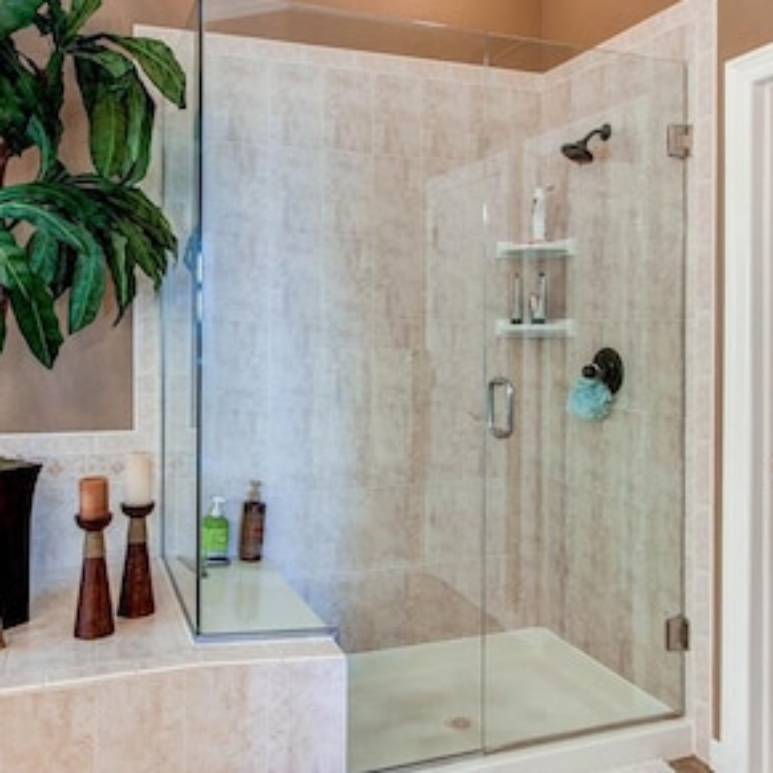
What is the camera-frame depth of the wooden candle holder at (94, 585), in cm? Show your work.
Opposite edges: (95, 518), (95, 639)
Real span across the line of sight ≈ 30.5 cm
Span in pixels = 639 − 518 = 121 px
Focal length ≈ 760 px
Depth = focal length × real span / span in pixels = 760 × 30.5 / 121 = 191.6 cm
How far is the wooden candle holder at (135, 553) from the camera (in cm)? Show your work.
Opposite edges: (136, 504), (136, 619)
Real span across the line of sight ≈ 31.5 cm
Span in pixels = 619 − 504 = 115 px
Depth = focal length × real span / span in pixels = 760 × 31.5 / 115 = 208.2 cm
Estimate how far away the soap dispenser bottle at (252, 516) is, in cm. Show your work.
Opposite edges: (257, 479), (249, 562)
Real span across the line of sight ≈ 28.0 cm
Span in pixels = √((257 − 249)² + (562 − 479)²) = 83 px
Depth = focal length × real span / span in pixels = 760 × 28.0 / 83 = 256.4 cm
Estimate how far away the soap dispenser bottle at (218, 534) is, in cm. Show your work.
Opposite edges: (216, 497), (216, 563)
Real span across the line of sight ≈ 21.6 cm
Span in pixels = 563 − 497 = 66 px
Depth = focal length × real span / span in pixels = 760 × 21.6 / 66 = 248.7 cm
